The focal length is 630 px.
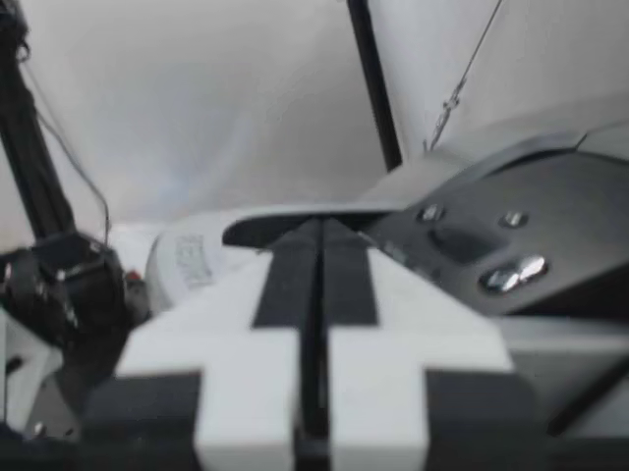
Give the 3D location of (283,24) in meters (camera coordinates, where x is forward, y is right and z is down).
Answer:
(0.767, -0.034, -0.271)

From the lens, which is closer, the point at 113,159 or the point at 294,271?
the point at 294,271

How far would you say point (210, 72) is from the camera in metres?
0.809

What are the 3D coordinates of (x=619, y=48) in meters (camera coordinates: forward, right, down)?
(0.440, 0.217, -0.139)

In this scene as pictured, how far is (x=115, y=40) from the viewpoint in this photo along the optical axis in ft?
2.621

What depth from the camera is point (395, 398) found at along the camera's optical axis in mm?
62

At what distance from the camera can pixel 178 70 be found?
32.02 inches

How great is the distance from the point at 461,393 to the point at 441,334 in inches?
0.41

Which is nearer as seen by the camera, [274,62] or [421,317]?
[421,317]

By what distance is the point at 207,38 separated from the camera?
2.587 feet

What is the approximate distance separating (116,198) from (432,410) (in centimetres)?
95.8

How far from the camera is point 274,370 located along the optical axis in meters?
0.066

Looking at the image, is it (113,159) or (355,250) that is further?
(113,159)

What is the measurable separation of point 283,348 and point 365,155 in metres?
0.791

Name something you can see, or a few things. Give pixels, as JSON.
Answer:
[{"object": "round buttons", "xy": [506, 278]}]

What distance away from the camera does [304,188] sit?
896 mm

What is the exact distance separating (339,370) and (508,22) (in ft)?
1.731

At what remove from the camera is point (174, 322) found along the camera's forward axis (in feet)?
0.249
